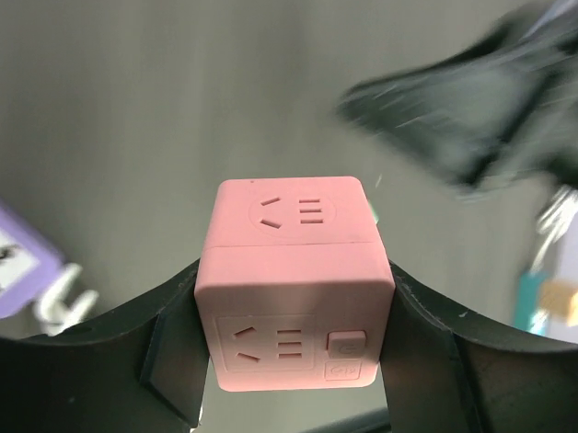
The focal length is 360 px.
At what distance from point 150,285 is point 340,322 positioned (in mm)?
236

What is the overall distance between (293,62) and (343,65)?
61 mm

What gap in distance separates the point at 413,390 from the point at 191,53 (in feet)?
0.959

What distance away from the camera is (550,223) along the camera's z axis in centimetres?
64.7

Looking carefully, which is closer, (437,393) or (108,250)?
(437,393)

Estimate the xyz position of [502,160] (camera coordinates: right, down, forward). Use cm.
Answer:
(9.5, -2.5, 15.8)

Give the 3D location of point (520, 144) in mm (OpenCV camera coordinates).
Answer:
(101, -31, 154)

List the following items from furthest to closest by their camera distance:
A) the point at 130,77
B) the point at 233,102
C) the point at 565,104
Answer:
1. the point at 233,102
2. the point at 130,77
3. the point at 565,104

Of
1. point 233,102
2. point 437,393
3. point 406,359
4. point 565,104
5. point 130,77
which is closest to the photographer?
point 437,393

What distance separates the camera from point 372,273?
0.105 m

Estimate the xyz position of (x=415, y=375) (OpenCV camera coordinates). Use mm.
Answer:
(32, 40, 89)

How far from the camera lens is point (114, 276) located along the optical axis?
28.8 centimetres

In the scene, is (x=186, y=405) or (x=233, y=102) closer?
(x=186, y=405)

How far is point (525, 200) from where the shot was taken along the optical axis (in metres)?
0.591

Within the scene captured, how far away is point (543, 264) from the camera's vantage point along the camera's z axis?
657 millimetres

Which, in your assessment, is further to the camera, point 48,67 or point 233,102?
point 233,102

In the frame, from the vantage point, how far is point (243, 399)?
36.6cm

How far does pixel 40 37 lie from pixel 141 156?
100 millimetres

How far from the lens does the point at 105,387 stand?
0.061 meters

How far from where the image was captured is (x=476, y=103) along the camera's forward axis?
15.7 cm

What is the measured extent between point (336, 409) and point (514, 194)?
0.429 meters

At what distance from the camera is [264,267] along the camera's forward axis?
0.345 ft

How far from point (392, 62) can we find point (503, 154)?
28.7 cm
